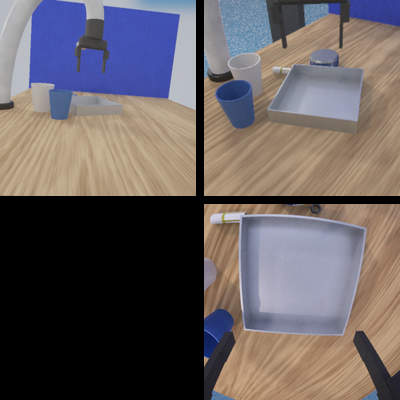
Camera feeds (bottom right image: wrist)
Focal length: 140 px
If you measured from the camera, would pixel (266, 363) or the tray at (298, 273) be closer?
In the depth comparison of pixel (266, 363) and the tray at (298, 273), the closer one is the tray at (298, 273).
Guess how far the nut at (318, 206) is from the lens. Measure in cm.
The picture puts the nut at (318, 206) at a depth of 18.5 cm.
closer to camera: pixel (229, 320) or the cup at (213, 327)?
Out of pixel (229, 320) and the cup at (213, 327), closest to the camera is the cup at (213, 327).
Find the depth of the battery at (226, 217). Measure in cm.
Looking through the camera, the battery at (226, 217) is about 16.9 cm away.
